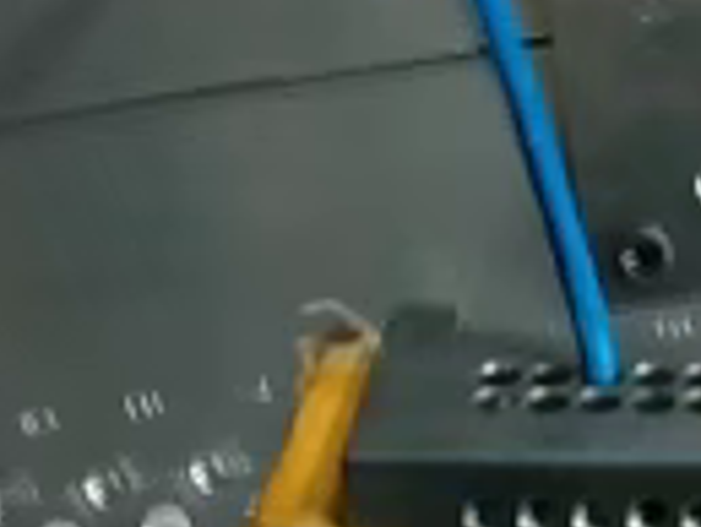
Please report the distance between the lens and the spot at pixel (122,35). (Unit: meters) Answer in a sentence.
In camera coordinates, the spot at pixel (122,35) has a depth of 0.330 m.

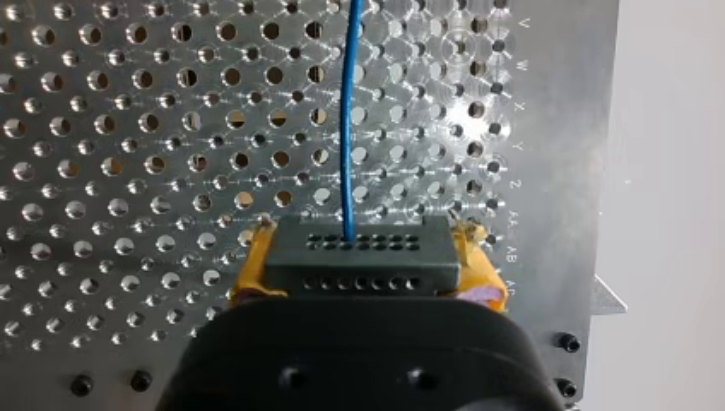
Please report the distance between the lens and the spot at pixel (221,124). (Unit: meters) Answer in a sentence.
In camera coordinates, the spot at pixel (221,124) has a depth of 0.260 m.

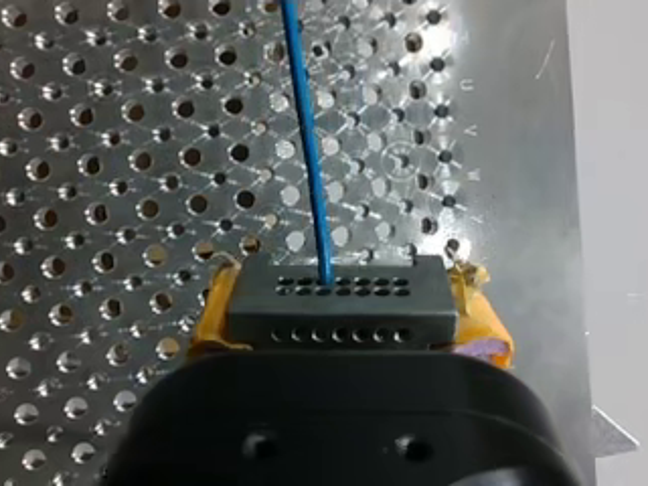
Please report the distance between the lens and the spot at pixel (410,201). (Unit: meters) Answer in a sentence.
In camera coordinates, the spot at pixel (410,201) has a depth of 0.280 m.

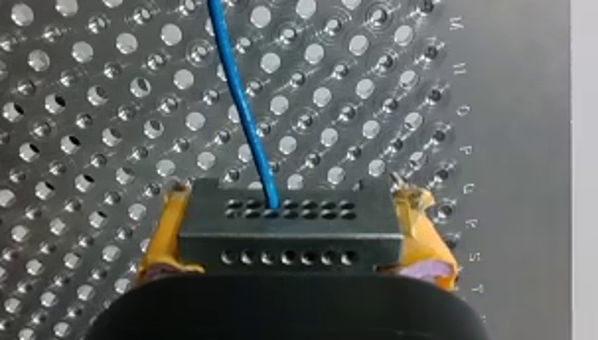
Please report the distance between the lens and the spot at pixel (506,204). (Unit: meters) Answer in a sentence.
In camera coordinates, the spot at pixel (506,204) has a depth of 0.323 m.

